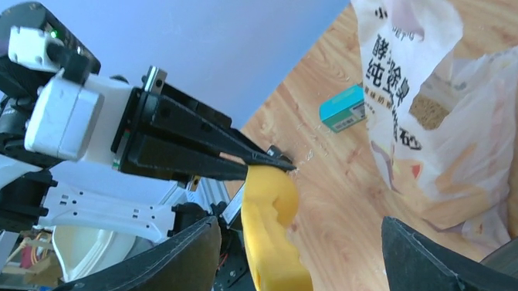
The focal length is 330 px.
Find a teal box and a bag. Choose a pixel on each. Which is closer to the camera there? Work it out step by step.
Teal box: pixel (341, 109), depth ≈ 57.8 cm
Bag: pixel (439, 96), depth ≈ 27.3 cm
Comparison: 27.3 < 57.8
Closer to the camera: bag
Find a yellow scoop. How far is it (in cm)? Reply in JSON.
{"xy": [271, 197], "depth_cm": 24.5}
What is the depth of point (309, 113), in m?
0.700
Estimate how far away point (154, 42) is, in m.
0.686
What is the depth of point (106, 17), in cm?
62.8
